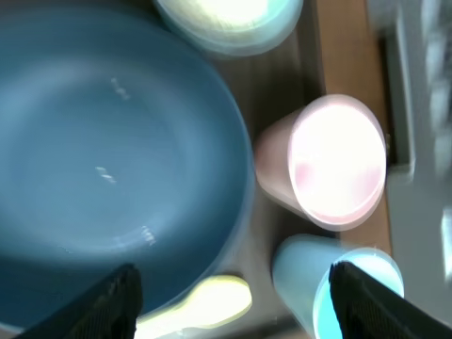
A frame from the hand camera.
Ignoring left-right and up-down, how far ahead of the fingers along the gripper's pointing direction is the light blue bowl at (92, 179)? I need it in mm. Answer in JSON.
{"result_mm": 130}
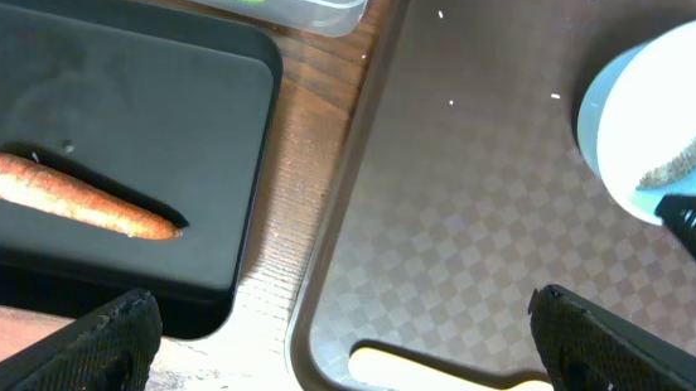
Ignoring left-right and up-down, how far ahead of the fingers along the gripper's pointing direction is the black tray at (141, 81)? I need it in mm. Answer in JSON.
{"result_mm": 201}
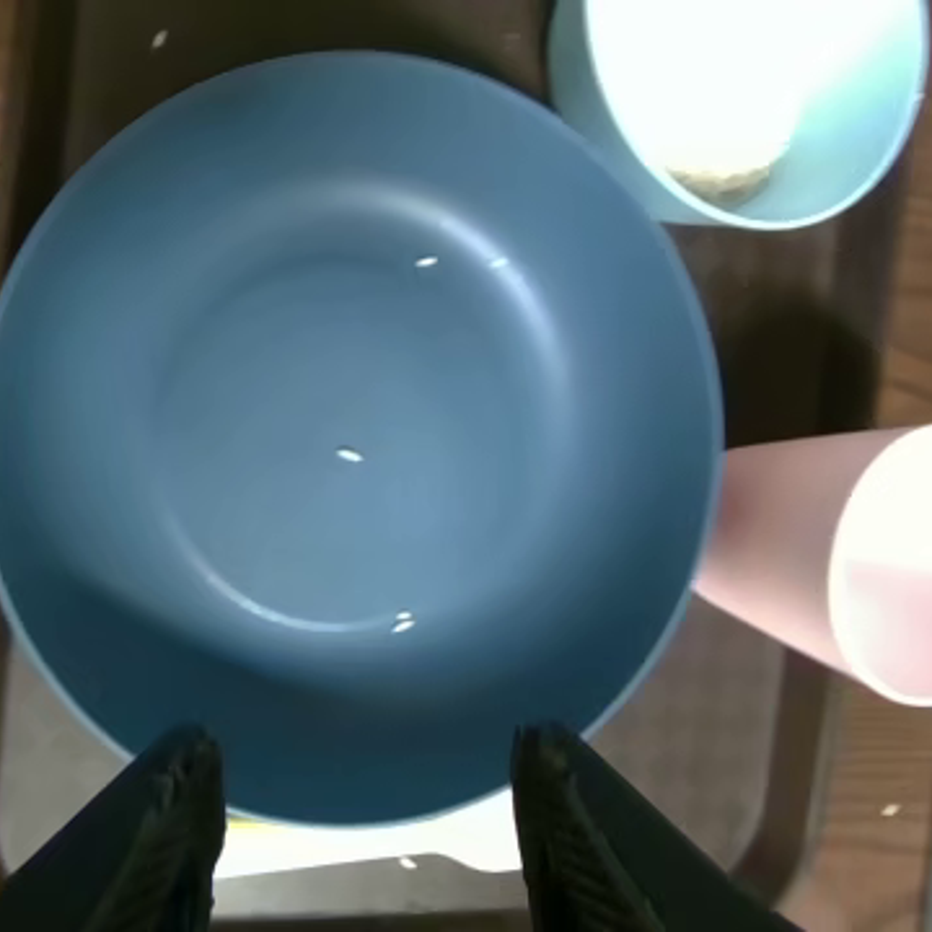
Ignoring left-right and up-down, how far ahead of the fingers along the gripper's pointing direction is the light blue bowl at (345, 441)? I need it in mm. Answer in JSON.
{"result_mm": 170}
